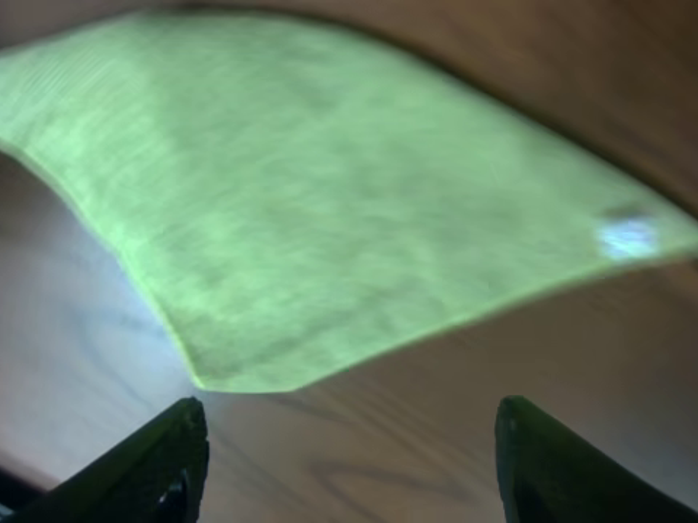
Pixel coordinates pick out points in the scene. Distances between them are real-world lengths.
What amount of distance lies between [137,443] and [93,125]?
212mm

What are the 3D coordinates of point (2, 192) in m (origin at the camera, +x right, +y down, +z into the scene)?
(-0.204, -0.041, 0.273)

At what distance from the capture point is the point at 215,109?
242 mm

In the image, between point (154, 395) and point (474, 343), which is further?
point (154, 395)

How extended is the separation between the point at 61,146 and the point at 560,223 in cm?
26.1

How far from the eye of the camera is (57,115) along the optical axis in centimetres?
22.8

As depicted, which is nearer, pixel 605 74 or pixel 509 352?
pixel 605 74

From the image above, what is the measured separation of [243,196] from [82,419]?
211 millimetres

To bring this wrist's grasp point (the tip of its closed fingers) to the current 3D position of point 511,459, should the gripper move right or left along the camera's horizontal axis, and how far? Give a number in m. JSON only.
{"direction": "right", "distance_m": 0.031}

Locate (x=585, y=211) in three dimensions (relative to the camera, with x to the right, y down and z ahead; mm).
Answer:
(123, -26, 245)

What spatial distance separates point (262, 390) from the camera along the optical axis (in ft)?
1.005

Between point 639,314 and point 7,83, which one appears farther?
point 639,314

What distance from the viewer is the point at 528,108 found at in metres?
0.229

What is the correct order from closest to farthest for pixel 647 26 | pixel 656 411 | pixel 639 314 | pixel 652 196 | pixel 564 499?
pixel 564 499 → pixel 647 26 → pixel 652 196 → pixel 639 314 → pixel 656 411

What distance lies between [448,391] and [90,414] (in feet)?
0.814

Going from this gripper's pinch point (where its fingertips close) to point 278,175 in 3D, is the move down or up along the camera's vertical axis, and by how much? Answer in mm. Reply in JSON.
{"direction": "up", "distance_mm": 81}

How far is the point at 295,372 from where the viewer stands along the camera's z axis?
29.8 cm

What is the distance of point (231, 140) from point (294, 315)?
107mm

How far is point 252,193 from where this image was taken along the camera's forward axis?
0.849ft

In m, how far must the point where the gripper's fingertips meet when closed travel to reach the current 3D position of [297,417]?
0.230

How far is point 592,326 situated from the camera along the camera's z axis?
26.8cm

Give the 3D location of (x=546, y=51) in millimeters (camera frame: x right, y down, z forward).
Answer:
(92, -98, 220)

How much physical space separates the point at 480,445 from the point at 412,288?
0.394 ft

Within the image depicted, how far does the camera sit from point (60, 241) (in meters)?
0.282

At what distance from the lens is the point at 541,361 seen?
0.279 m

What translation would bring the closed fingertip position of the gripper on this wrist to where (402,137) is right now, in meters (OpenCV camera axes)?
(0.028, -0.098, 0.145)

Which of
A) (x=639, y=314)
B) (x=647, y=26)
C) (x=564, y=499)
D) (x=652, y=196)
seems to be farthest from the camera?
(x=639, y=314)
